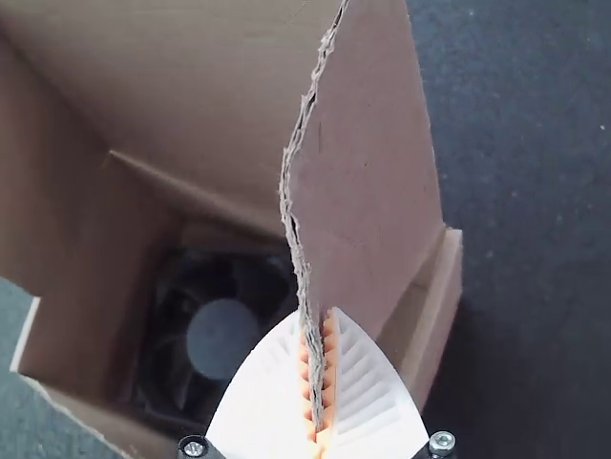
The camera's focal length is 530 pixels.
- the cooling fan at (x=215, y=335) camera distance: 24.7 cm
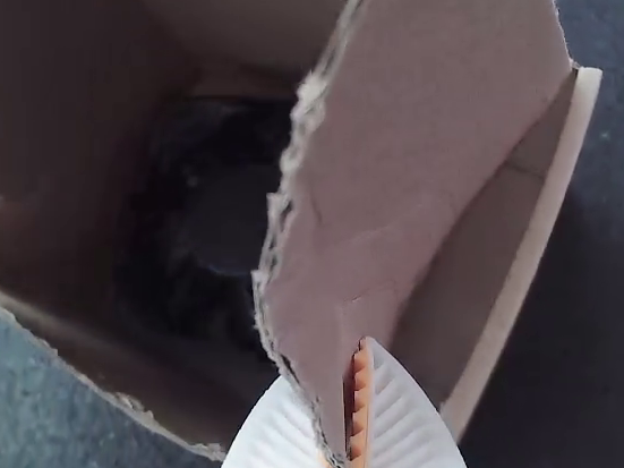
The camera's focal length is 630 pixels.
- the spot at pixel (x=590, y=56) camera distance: 23.3 cm
